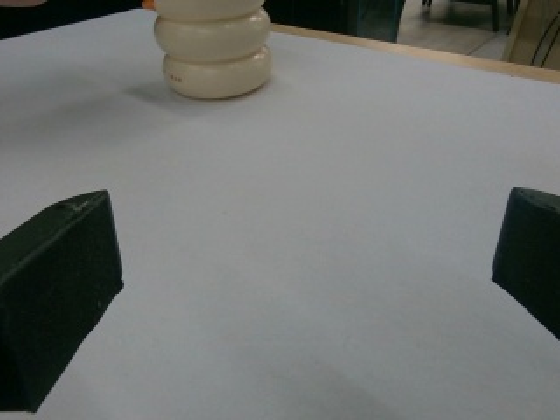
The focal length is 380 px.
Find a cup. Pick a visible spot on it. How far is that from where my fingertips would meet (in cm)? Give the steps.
Where the fingertips would meet: at (309, 231), depth: about 11.2 cm
Cup: at (216, 53), depth: about 31.2 cm
Forward = object depth - fingertip depth = 31.2 - 11.2 = 20.0 cm
Right of the fingertips: about -6.1 cm
Down from the fingertips: about -13.5 cm
Distance = sqrt(forward^2 + right^2 + down^2) = sqrt(20.0^2 + (-6.1)^2 + (-13.5)^2) = 24.9 cm
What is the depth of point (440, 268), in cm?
17.6
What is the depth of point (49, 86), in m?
0.388
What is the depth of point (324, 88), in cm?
35.4
